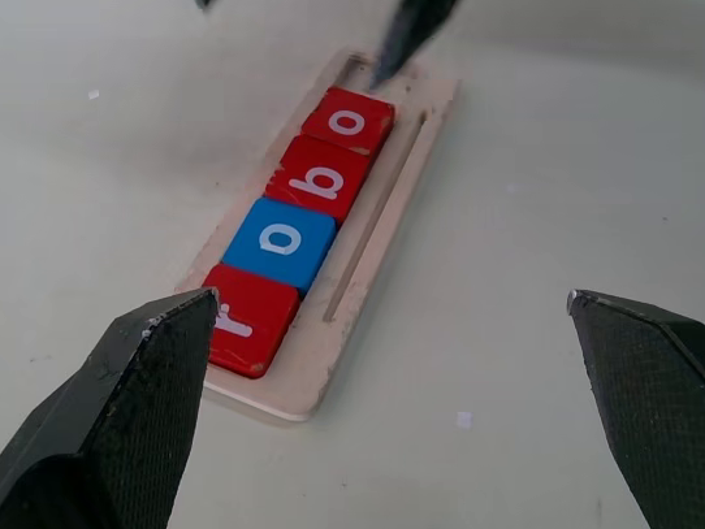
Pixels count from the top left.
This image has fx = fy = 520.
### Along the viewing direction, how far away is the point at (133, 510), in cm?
6.5 cm.

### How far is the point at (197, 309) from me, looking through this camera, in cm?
9.2 cm.

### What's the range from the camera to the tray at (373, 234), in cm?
19.6 cm.

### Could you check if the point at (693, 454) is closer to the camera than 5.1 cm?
No.

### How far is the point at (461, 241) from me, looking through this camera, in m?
0.200 m.

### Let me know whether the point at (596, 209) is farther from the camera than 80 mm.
Yes.

